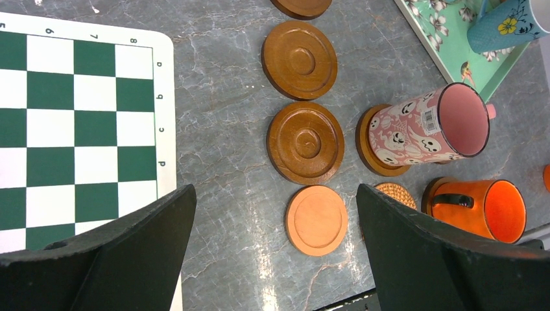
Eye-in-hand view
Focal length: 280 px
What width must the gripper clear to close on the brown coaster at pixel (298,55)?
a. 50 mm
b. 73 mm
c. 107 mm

c

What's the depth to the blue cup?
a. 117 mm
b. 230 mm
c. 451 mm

c

